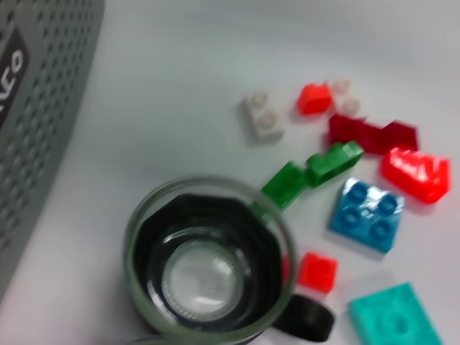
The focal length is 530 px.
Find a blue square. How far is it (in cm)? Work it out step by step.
Location: (368, 213)
Edge pixels: (358, 240), (379, 188)
Size in pixels = √((379 − 358)² + (240 − 188)²) = 56 px
True size ≈ 3.1 cm
Distance = focal length × true size ÷ size in pixels = 530 × 3.1 ÷ 56 = 29.3 cm
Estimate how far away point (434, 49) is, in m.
0.35
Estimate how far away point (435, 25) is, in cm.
35.7
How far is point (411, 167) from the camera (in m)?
0.29
